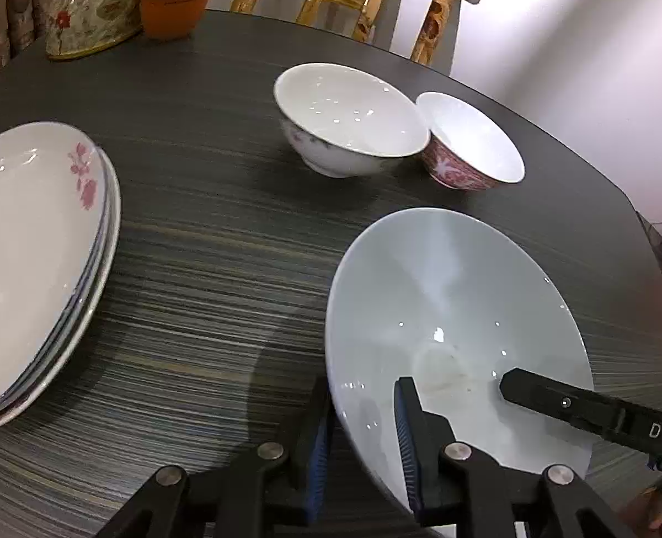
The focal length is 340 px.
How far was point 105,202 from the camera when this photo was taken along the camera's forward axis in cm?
13.0

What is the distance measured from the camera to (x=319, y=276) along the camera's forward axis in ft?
0.66

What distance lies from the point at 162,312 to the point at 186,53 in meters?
0.29

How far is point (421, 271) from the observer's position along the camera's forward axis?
172mm

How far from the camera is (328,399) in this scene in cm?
10.0

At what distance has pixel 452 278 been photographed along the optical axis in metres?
0.18

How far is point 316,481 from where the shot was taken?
0.07 metres

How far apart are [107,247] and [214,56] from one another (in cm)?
26.7

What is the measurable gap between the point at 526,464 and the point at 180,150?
0.29 metres

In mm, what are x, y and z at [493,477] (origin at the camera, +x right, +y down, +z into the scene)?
(36, 47, 59)

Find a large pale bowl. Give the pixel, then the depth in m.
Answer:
[454,301], 0.183 m

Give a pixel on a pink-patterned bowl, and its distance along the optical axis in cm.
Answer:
[468,149], 29.2 cm

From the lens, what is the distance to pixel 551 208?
345 millimetres

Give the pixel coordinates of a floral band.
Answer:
(308, 141)

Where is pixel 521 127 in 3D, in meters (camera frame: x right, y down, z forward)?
(0.299, -0.236, 0.449)

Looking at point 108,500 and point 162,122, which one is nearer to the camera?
point 108,500

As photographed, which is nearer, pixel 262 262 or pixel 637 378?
pixel 262 262

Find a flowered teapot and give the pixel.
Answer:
(93, 3)

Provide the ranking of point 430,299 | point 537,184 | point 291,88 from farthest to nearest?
point 537,184, point 291,88, point 430,299

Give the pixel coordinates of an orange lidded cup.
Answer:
(176, 5)

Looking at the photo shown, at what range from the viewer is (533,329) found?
169 mm

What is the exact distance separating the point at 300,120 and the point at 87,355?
0.20 metres
